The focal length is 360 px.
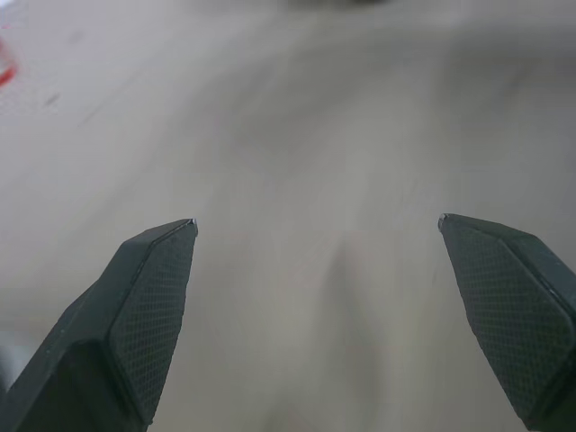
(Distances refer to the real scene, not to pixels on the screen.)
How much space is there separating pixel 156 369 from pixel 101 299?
0.062 ft

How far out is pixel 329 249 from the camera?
176 millimetres

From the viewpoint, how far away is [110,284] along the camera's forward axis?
2.51 inches

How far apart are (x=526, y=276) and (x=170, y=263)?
0.074 m

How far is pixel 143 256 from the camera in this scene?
69 mm

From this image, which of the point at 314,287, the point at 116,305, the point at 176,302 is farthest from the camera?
the point at 314,287

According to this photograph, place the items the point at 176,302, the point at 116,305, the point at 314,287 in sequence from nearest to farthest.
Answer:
the point at 116,305 < the point at 176,302 < the point at 314,287

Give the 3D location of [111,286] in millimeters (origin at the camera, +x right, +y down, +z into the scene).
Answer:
(-32, 13, 63)

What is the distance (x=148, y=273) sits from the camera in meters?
0.069

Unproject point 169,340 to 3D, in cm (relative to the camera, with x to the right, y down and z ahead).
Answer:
(-2.6, 2.8, 7.7)

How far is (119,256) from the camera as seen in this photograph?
7.0cm

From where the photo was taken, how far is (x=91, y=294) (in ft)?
0.204

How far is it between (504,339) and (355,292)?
93 millimetres

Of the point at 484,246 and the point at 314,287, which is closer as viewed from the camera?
the point at 484,246

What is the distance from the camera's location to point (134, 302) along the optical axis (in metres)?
0.063

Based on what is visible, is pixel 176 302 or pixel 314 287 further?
pixel 314 287

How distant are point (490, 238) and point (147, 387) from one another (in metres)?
0.077

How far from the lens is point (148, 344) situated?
0.221 feet

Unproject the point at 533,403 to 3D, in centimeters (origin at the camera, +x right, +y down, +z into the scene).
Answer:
(4.5, 3.5, 6.4)

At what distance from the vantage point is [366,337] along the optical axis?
0.152 meters

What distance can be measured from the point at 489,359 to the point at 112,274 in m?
0.082
